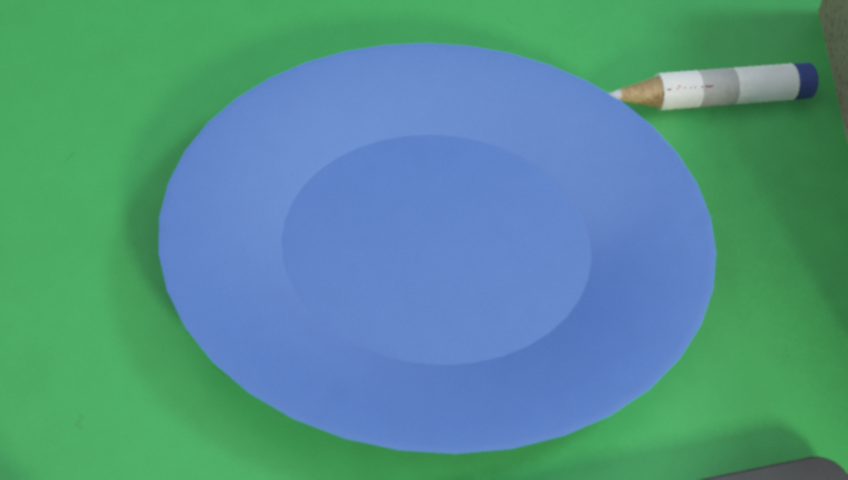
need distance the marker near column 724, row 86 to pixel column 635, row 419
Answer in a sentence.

I get 18.0 cm.

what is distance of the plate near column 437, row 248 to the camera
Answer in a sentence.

It's 48.4 cm away.

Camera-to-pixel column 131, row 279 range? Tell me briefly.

Somewhere near 47.1 cm.

